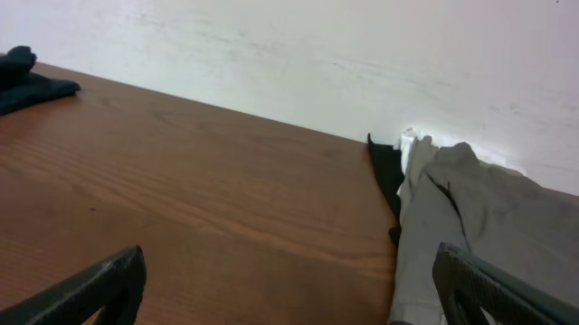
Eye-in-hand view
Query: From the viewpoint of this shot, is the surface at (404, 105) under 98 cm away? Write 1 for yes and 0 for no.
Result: 1
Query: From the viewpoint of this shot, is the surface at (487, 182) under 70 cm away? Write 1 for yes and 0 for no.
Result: 1
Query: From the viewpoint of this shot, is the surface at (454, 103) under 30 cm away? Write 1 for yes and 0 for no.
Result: 0
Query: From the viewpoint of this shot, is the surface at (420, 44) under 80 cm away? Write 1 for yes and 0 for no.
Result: 1
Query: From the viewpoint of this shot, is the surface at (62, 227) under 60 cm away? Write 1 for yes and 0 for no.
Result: 1
